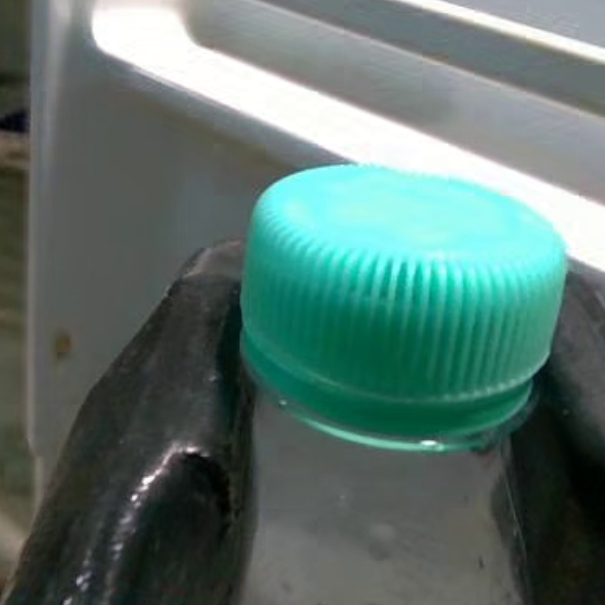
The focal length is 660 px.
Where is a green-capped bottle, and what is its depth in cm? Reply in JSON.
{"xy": [400, 294], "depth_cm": 5.7}
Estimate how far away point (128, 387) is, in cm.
6.4
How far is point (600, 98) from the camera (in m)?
0.14
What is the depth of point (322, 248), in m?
0.06
